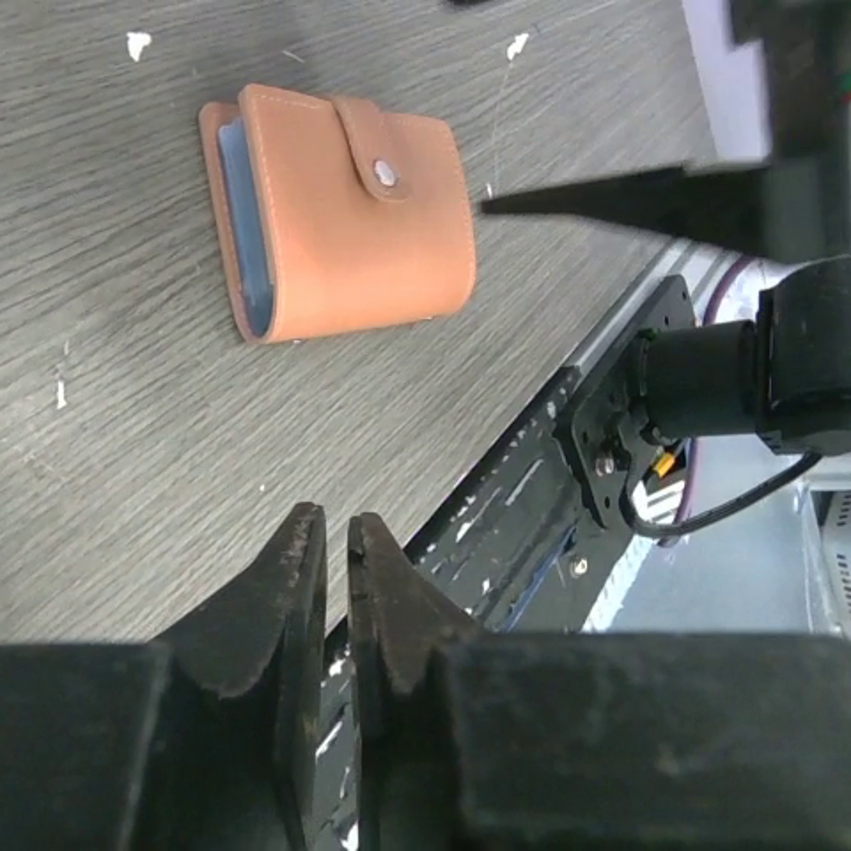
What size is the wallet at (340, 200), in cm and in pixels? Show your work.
Real size ≈ 7.4 cm
Endpoints: (323, 97), (362, 328)
Size in pixels = √((362 - 323)² + (328 - 97)²) = 234 px
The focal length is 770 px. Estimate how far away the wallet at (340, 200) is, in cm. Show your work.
Distance = focal length · real size / size in pixels = 770 · 7.4 / 234 = 24.4 cm
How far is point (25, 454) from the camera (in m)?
0.189
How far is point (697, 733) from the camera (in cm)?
3.2
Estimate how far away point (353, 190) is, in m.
0.247
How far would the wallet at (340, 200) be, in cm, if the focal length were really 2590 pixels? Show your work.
Distance = focal length · real size / size in pixels = 2590 · 7.4 / 234 = 81.9 cm
